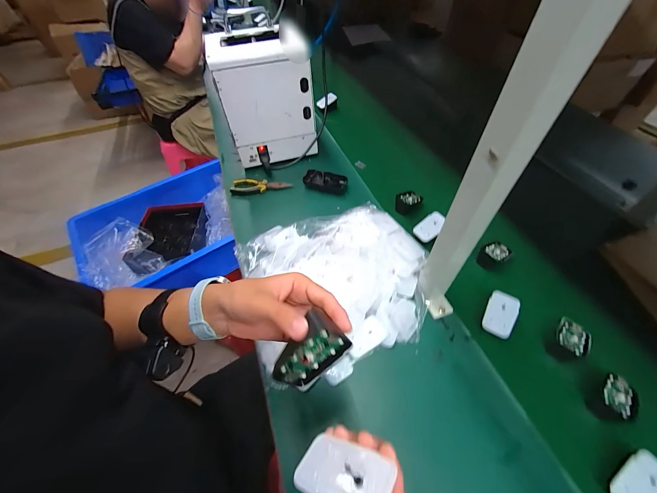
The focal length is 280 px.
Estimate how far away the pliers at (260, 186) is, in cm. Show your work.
Edge pixels: (230, 192), (290, 183)
Actual size parallel to the image plane ≈ 15.6 cm
Size in the image = √((290 − 230)² + (192 − 183)²) = 61 px
Distance from the camera = focal length × actual size / size in the image = 280 × 15.6 / 61 = 71.6 cm
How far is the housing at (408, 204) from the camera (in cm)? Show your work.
Edge pixels: (394, 202), (422, 202)
Actual size parallel to the image plane ≈ 6.6 cm
Size in the image = 422 − 394 = 28 px
Distance from the camera = focal length × actual size / size in the image = 280 × 6.6 / 28 = 66.0 cm
